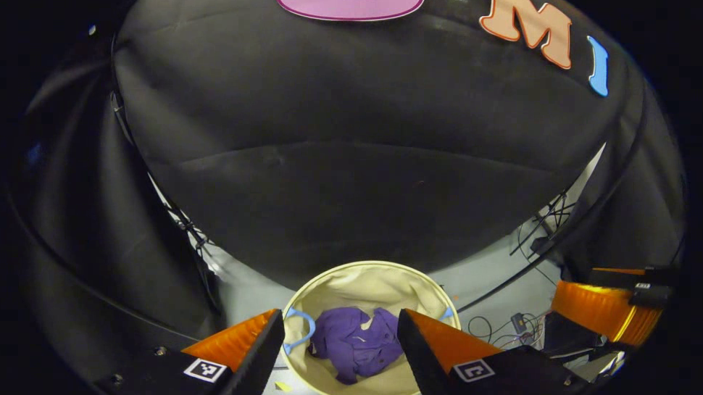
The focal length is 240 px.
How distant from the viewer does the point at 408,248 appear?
72.4cm

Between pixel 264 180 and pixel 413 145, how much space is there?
1.094 feet

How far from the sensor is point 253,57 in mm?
299

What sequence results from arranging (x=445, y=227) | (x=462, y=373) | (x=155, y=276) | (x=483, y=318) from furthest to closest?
(x=483, y=318), (x=445, y=227), (x=155, y=276), (x=462, y=373)

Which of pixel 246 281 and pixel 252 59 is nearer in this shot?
pixel 252 59

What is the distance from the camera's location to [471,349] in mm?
79

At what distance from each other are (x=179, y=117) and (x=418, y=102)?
0.464 metres

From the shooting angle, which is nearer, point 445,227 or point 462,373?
point 462,373

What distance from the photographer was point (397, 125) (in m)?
0.436

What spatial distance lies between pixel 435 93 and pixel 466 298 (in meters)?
0.969

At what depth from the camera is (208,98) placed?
329mm

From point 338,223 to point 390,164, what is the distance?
9.04 inches

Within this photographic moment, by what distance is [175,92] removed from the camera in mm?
294

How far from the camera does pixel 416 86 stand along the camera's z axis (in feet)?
1.238

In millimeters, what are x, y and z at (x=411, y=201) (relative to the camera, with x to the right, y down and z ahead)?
(153, 11, 577)

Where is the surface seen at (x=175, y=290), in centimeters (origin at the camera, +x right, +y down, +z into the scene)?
(-47.3, 27.1, 43.8)

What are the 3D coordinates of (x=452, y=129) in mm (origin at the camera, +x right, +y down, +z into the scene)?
(212, -166, 437)

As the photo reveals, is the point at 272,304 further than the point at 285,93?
Yes

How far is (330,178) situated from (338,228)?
0.612ft

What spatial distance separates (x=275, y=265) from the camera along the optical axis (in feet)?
2.256

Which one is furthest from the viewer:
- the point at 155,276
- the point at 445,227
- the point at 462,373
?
the point at 445,227

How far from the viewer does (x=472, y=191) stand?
0.560m

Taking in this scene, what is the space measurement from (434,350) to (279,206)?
1.660ft
